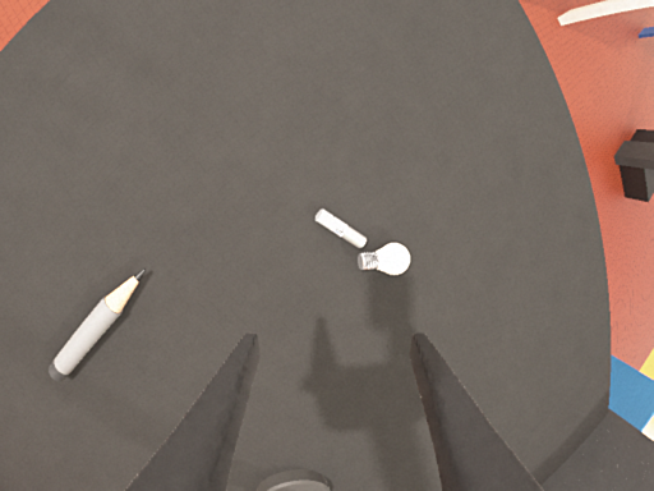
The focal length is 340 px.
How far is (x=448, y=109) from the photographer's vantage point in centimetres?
27.0

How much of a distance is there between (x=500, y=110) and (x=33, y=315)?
47.7cm

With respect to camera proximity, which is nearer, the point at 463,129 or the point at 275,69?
the point at 275,69

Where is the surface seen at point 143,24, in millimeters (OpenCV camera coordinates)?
(-137, -165, 188)

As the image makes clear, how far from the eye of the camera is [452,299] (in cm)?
32.1

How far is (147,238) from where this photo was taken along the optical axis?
23.0 centimetres

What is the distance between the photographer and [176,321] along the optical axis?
252 millimetres

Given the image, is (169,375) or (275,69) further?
(169,375)

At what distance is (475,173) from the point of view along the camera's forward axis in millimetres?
293

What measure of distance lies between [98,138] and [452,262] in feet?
1.065

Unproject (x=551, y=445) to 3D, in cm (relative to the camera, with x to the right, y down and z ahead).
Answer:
(48.4, 43.1, 52.2)

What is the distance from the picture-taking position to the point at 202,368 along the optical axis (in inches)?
10.54

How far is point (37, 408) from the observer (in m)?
0.229

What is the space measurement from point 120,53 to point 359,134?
0.653 ft

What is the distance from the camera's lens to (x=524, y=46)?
275 millimetres

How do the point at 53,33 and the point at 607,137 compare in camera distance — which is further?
the point at 607,137

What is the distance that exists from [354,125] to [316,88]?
4.2 centimetres
